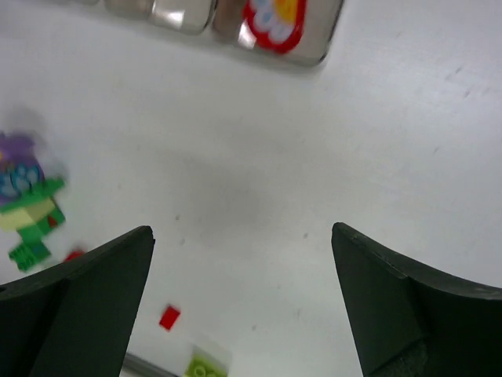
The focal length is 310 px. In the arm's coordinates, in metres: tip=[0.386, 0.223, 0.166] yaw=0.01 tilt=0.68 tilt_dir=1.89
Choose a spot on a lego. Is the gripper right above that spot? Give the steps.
Lego: at (27, 254)
Spot straight below the gripper: (284, 178)
Offset right in the image ≈ -0.299 m
Offset up in the image ≈ -0.096 m
Image right, in the arm's axes = (cos(yaw), sin(yaw)) = (cos(0.01), sin(0.01)) = (1.000, 0.010)
Image up, in the arm's axes = (-sin(yaw), cos(yaw)) = (-0.010, 1.000)
Move = offset right · image right + offset up · image up = -0.299 · (1.000, 0.010) + (-0.096) · (-0.010, 1.000) = (-0.298, -0.099) m
Target = tip + move = (0.386, 0.223) + (-0.298, -0.099) = (0.088, 0.124) m
Distance to move = √((-0.298)² + (-0.099)²) = 0.314 m
Lined up (within 0.02 m)? 0.314 ≥ 0.02, so no
